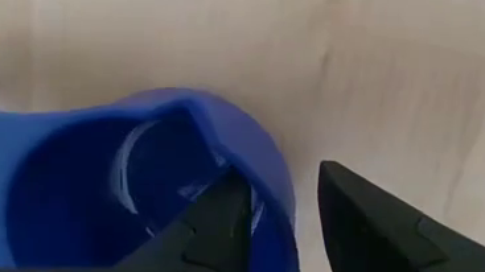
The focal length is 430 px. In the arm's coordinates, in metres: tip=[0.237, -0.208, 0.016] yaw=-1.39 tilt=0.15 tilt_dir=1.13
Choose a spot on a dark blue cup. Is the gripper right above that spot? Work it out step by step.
Dark blue cup: pixel (109, 202)
Where the gripper would land: (281, 161)
Offset right in the picture ≈ -0.051 m
Offset up in the picture ≈ -0.013 m
Picture right, in the arm's axes = (cos(yaw), sin(yaw)) = (cos(-1.39), sin(-1.39)) = (0.180, -0.984)
Picture up, in the arm's axes = (-sin(yaw), cos(yaw)) = (0.984, 0.180)
Move = offset right × picture right + offset up × picture up = -0.051 × (0.180, -0.984) + (-0.013) × (0.984, 0.180) = (-0.022, 0.048) m
Target = tip + move = (0.237, -0.208) + (-0.022, 0.048) = (0.215, -0.160) m
Length of the move = √((-0.022)² + 0.048²) = 0.053 m
Lined up (within 0.02 m)? 0.053 ≥ 0.02, so no
